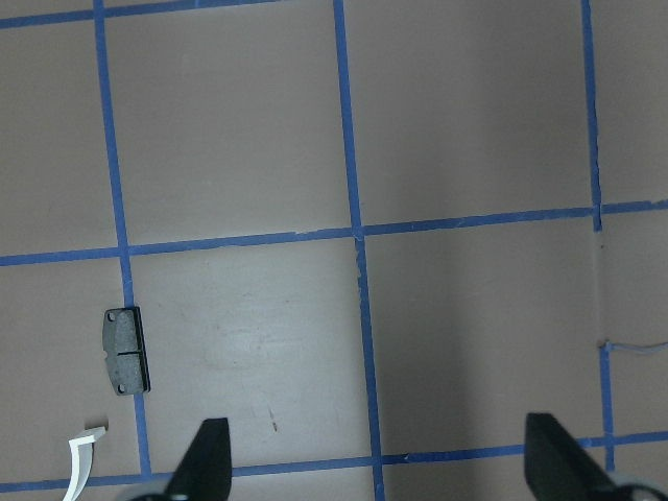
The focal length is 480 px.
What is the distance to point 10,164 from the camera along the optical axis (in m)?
0.492

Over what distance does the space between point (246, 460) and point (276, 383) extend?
8.8cm

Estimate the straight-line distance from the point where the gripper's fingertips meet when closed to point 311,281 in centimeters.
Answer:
33.8

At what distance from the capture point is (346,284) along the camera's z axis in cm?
49.5

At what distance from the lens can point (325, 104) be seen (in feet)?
1.597

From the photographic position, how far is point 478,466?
502 millimetres

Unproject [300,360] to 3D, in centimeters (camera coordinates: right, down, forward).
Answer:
(-4.0, 11.5, 49.9)

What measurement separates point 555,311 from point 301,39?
378 millimetres

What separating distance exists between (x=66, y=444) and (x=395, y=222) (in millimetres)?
415

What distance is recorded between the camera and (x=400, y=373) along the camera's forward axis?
499 millimetres

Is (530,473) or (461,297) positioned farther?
(461,297)

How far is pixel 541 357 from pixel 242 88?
41.0 cm

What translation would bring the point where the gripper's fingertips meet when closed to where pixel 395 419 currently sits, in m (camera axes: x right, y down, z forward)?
(0.047, 0.117, 0.340)

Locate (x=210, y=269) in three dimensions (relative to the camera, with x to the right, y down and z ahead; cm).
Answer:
(-13.2, 2.1, 49.6)

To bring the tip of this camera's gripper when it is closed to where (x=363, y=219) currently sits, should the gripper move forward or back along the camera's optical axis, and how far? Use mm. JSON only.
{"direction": "forward", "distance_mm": 331}

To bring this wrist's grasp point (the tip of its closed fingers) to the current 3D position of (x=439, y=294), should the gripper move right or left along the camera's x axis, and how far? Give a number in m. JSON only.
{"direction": "right", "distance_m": 0.092}

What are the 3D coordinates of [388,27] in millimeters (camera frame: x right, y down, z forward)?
(50, -222, 482)

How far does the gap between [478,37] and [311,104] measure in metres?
0.180

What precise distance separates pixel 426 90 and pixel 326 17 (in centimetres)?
12.4

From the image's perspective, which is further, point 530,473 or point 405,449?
point 405,449

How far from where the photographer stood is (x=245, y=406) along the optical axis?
1.647 feet

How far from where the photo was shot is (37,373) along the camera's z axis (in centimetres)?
50.2

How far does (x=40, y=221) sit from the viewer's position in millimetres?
495

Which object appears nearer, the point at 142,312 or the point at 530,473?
the point at 530,473

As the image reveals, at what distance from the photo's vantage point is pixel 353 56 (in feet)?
1.588
